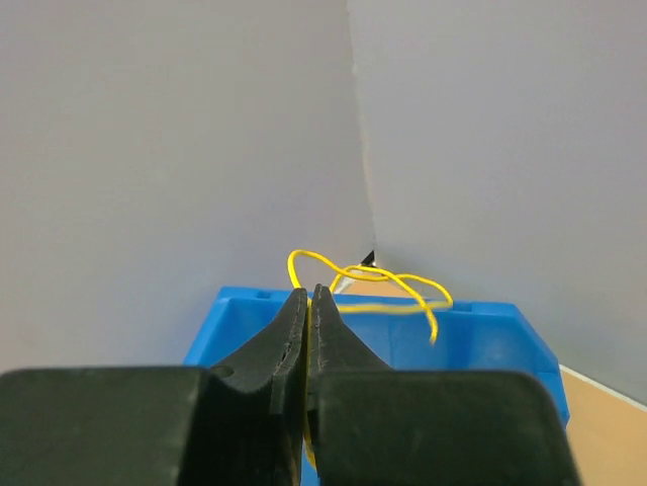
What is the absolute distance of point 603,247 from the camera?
276 mm

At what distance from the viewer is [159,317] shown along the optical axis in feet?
0.883

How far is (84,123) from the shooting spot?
19.8cm

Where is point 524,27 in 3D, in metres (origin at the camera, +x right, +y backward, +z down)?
(0.115, -0.228, -0.126)

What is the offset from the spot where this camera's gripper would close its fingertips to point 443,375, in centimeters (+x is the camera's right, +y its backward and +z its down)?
(1.5, 11.5, -0.8)

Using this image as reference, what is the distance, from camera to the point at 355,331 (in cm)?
28.2

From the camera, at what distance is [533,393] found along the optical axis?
3.3cm

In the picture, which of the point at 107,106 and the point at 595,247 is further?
the point at 595,247

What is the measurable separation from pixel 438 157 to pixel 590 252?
0.131 meters

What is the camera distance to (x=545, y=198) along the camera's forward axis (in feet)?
0.928

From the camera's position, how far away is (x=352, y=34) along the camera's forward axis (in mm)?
306

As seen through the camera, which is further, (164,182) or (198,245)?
(198,245)

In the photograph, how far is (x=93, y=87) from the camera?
0.642ft

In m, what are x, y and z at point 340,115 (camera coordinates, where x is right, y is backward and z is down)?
(0.012, -0.338, -0.110)

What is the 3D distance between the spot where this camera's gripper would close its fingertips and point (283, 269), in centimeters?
20.3

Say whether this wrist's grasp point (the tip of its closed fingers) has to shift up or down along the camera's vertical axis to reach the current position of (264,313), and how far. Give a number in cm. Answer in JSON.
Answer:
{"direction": "down", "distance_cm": 3.0}

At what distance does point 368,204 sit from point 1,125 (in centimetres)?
30.5

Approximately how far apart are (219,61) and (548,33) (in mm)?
191

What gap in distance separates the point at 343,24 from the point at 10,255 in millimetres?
268

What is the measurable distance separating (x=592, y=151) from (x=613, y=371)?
0.198 metres

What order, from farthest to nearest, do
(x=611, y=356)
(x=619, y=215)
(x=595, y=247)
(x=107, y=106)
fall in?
(x=611, y=356) → (x=595, y=247) → (x=619, y=215) → (x=107, y=106)

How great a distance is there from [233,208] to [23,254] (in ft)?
0.415

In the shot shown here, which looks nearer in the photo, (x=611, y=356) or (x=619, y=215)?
(x=619, y=215)

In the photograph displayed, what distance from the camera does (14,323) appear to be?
0.204 m

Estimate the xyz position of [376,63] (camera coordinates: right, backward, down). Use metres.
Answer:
(0.039, -0.307, -0.141)

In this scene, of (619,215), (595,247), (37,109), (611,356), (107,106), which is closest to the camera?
(37,109)

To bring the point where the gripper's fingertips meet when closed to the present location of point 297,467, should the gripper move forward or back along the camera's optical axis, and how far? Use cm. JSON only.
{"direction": "back", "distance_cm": 7.5}
